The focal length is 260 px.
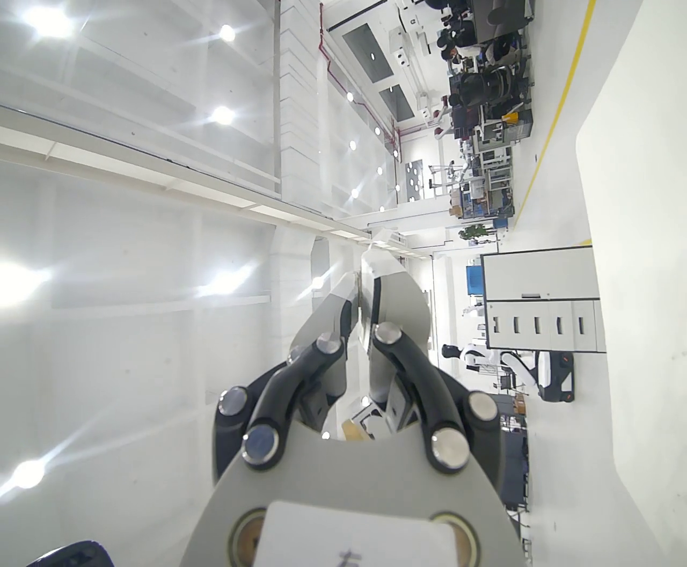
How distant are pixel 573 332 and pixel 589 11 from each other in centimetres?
232.8

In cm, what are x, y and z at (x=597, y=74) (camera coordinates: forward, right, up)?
(170.7, 170.3, 142.0)

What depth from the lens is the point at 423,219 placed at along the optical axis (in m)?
6.24

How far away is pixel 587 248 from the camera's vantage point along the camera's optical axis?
1.99 m

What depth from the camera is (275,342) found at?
4.06 metres

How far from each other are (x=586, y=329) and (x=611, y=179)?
2152 millimetres

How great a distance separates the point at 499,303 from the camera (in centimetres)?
218.4

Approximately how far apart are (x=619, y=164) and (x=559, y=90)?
331.5 cm

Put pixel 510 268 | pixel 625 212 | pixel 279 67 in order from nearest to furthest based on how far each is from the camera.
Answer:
1. pixel 625 212
2. pixel 510 268
3. pixel 279 67

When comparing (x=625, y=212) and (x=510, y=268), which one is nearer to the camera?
(x=625, y=212)

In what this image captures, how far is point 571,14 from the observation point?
1893 mm

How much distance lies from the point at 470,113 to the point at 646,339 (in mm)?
5133

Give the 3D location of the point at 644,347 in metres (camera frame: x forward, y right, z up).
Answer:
(0.318, 0.371, -0.095)

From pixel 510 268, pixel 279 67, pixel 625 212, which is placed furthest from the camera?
pixel 279 67

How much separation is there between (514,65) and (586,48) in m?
2.45

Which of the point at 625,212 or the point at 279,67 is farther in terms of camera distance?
the point at 279,67

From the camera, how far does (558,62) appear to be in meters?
2.44

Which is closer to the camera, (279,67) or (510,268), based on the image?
(510,268)

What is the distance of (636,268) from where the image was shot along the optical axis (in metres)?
0.32

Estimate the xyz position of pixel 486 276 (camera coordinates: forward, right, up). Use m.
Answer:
(2.258, 1.135, -0.027)

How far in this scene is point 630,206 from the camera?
0.32 meters

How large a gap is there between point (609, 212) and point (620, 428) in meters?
0.35

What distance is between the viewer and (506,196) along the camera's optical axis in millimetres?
5632
